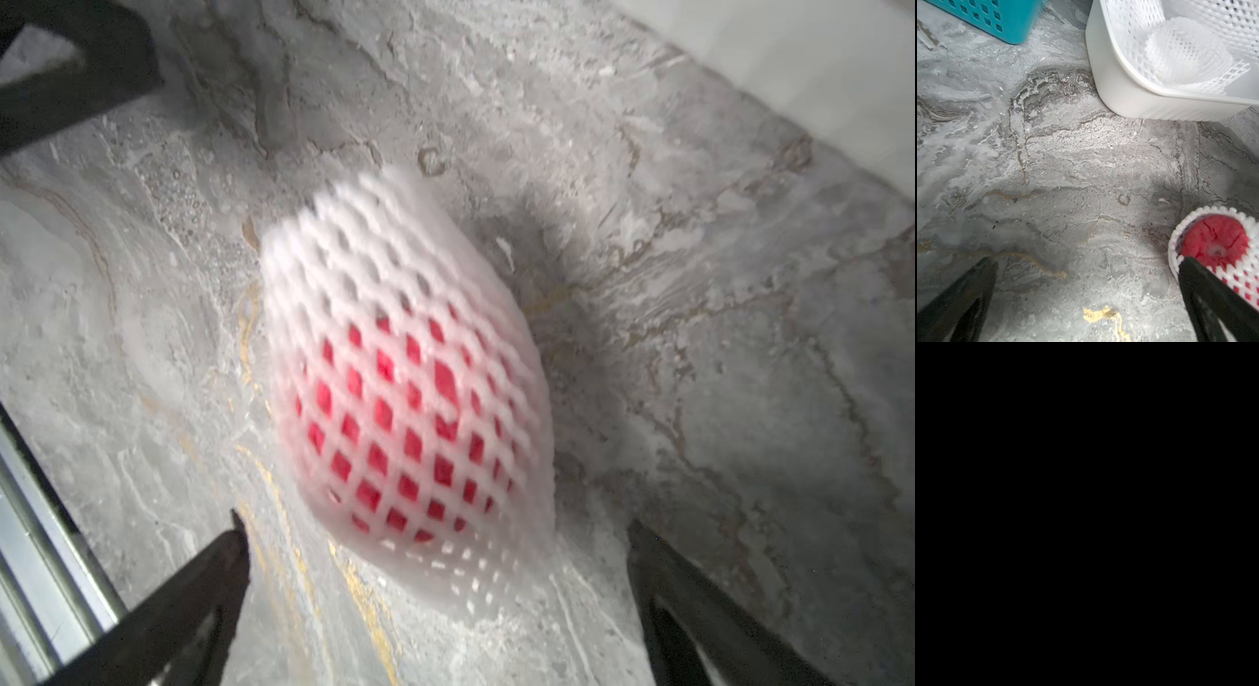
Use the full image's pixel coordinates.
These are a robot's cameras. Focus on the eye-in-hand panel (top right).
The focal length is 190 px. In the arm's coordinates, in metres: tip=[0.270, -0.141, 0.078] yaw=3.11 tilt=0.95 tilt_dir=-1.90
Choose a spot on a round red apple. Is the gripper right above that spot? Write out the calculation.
Round red apple: at (1213, 236)
Going straight down, the gripper lands at: (1057, 264)
Error right in the image ≈ 0.108 m
Error up in the image ≈ 0.018 m
Image right, in the arm's axes = (cos(yaw), sin(yaw)) = (cos(3.11), sin(3.11)) = (-1.000, 0.032)
Image up, in the arm's axes = (-sin(yaw), cos(yaw)) = (-0.032, -1.000)
Move = error right × image right + error up × image up = 0.108 × (-1.000, 0.032) + 0.018 × (-0.032, -1.000) = (-0.109, -0.015) m
Target = tip + move = (0.270, -0.141) + (-0.109, -0.015) = (0.161, -0.156) m
Length of the move = √((-0.109)² + (-0.015)²) = 0.110 m
Lined up (within 0.02 m)? 0.110 ≥ 0.02, so no
